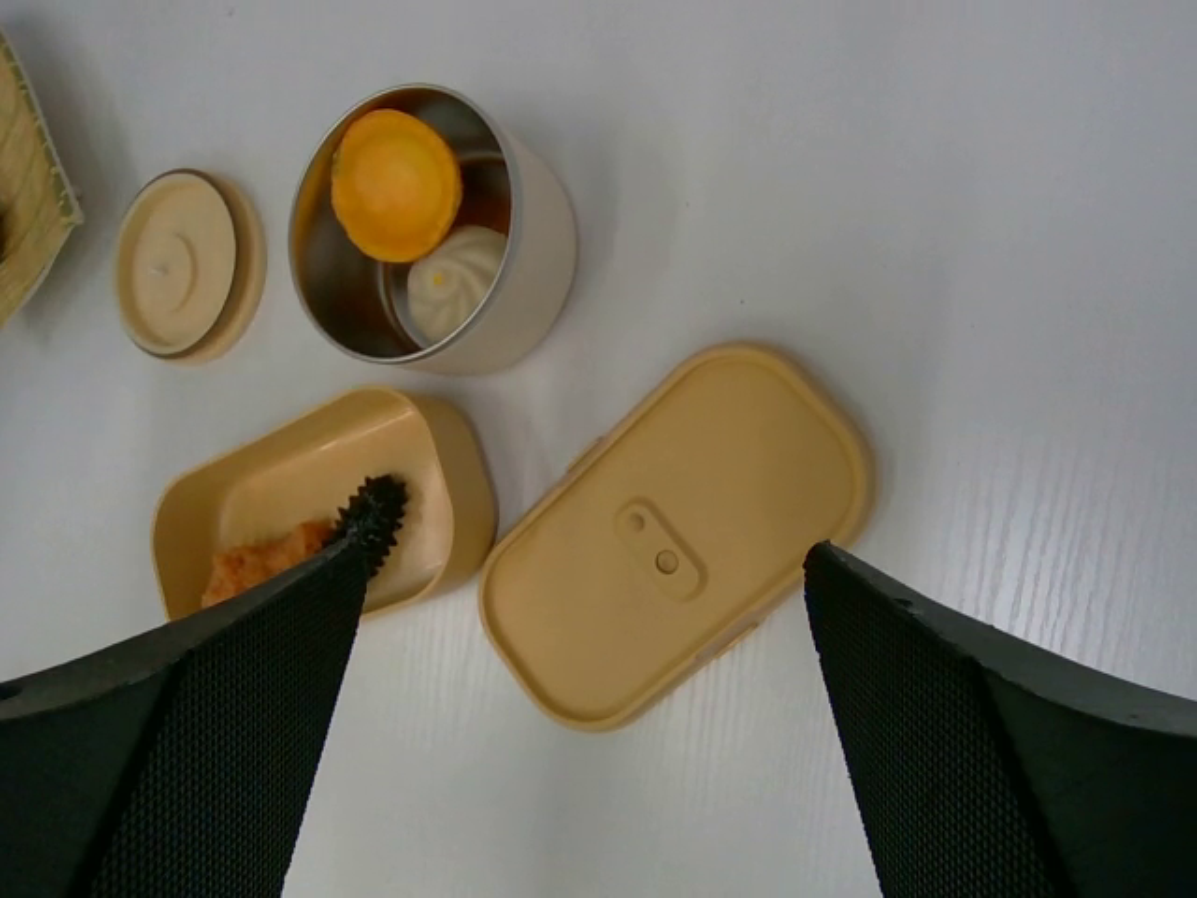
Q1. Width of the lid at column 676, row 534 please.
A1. Approx. 10cm.

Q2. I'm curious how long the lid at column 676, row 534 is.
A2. Approx. 18cm.

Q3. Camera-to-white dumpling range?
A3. Approx. 31cm.

